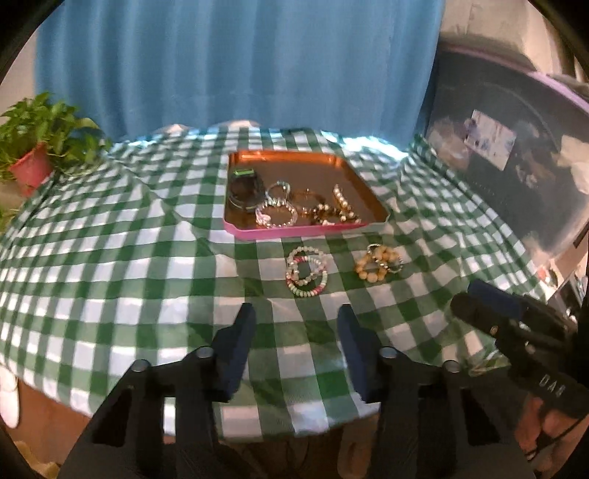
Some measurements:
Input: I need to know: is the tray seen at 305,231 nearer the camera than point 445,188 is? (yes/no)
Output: yes
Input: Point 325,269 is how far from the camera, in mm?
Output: ~266 mm
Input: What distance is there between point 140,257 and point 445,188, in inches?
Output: ~26.7 in
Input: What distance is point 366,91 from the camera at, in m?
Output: ~0.473 m
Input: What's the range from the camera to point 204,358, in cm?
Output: ~7.1 cm
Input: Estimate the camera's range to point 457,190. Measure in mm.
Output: ~487 mm
